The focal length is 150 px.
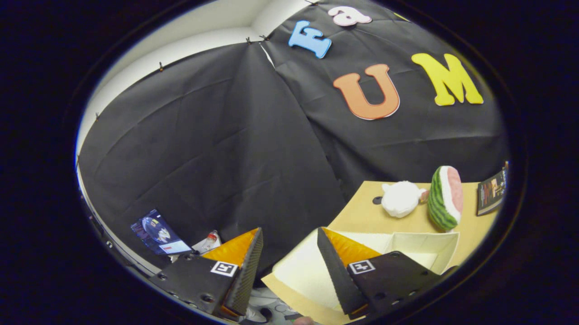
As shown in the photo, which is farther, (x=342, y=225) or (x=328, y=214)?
(x=328, y=214)

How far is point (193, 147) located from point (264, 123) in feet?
1.50

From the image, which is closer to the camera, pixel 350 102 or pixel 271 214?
pixel 350 102

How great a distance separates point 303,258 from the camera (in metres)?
0.46

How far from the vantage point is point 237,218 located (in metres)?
0.81

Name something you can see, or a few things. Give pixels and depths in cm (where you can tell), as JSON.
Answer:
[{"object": "white shoe", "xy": [264, 302]}, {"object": "watermelon-slice toy", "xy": [445, 197]}, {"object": "lit screen", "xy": [158, 232]}, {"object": "white plush toy", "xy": [400, 198], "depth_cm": 39.4}, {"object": "dark booklet", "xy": [492, 192]}, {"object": "tan table", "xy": [362, 207], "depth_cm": 61.4}]

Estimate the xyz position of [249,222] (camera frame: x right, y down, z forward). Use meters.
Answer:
(-0.279, 0.421, 0.830)

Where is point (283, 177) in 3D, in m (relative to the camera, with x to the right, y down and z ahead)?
(-0.063, 0.084, 0.880)

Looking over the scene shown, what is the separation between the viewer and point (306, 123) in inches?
35.82

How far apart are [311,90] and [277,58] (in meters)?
0.46

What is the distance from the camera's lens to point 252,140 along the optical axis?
82.6 centimetres

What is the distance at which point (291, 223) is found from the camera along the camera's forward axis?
90.5 centimetres

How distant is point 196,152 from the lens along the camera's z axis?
69.3cm

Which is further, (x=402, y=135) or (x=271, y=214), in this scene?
(x=271, y=214)

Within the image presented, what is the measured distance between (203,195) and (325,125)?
89.7 cm

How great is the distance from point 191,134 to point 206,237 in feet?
2.54

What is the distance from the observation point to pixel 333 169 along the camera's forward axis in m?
0.99

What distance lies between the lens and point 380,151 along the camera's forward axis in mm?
708
